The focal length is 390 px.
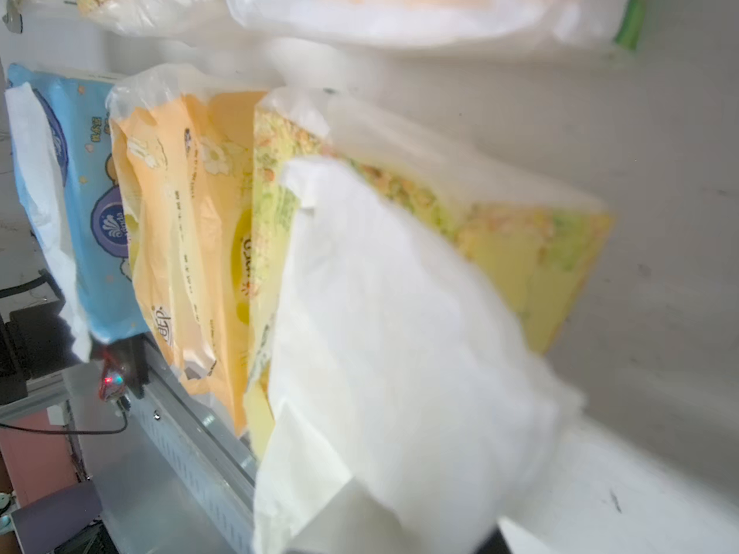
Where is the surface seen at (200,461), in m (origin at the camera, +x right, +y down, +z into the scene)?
(-0.139, 0.143, 0.349)

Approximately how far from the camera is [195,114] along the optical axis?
5.46 inches

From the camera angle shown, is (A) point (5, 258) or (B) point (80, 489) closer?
(A) point (5, 258)

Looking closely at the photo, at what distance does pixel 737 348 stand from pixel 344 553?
9.0 cm

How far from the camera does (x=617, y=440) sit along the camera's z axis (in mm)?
103

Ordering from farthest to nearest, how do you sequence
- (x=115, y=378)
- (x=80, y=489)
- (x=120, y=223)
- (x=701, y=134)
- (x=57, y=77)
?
(x=80, y=489), (x=115, y=378), (x=120, y=223), (x=57, y=77), (x=701, y=134)

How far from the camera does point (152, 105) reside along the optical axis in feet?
0.521

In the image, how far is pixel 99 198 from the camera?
0.713 feet

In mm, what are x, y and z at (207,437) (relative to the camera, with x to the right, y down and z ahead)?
(-123, 116, 323)

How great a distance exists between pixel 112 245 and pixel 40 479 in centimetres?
87.7

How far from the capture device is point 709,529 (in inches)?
3.61

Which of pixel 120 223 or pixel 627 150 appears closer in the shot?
pixel 627 150

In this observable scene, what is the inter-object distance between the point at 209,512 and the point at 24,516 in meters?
0.563

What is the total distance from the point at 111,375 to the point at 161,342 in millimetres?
268

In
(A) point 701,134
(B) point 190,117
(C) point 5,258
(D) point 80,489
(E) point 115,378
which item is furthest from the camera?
(D) point 80,489

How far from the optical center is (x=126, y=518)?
26.01 inches

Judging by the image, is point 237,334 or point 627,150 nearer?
point 627,150

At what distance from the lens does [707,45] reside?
0.070 metres

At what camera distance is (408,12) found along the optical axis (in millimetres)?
66

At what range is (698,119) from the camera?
0.074 metres

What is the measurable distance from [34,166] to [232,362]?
160 mm

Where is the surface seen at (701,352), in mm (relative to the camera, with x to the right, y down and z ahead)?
(77, 16, 84)

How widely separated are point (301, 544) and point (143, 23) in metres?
0.174
